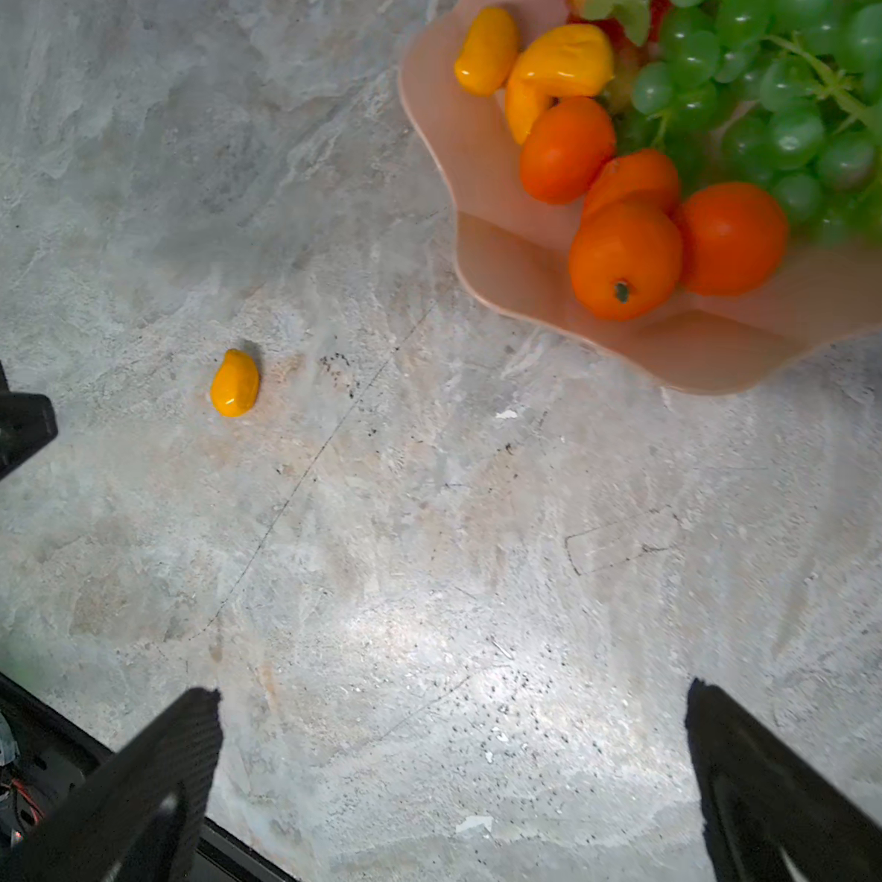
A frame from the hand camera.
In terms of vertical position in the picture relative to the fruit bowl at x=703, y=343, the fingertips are further down.
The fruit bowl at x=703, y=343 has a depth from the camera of 19.5 cm.
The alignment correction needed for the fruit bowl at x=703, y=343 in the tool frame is 10.1 cm right and 2.7 cm up.
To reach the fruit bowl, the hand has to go right.
